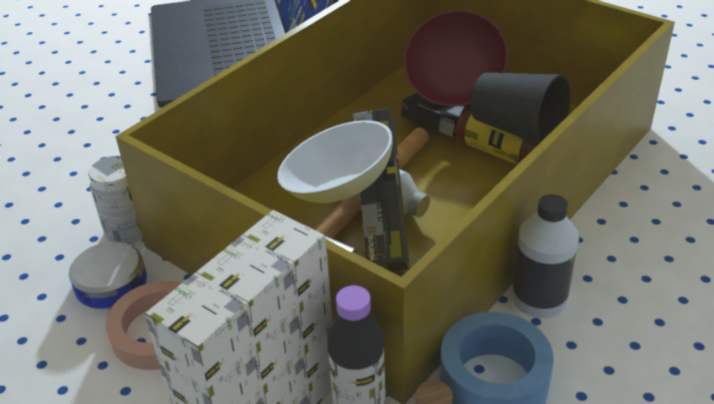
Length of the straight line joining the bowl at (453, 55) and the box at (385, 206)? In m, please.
roughly 0.322 m

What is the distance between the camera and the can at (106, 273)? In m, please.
roughly 0.977 m

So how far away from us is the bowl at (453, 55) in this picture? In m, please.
roughly 1.206 m

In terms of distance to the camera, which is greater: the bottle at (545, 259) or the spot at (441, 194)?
the spot at (441, 194)

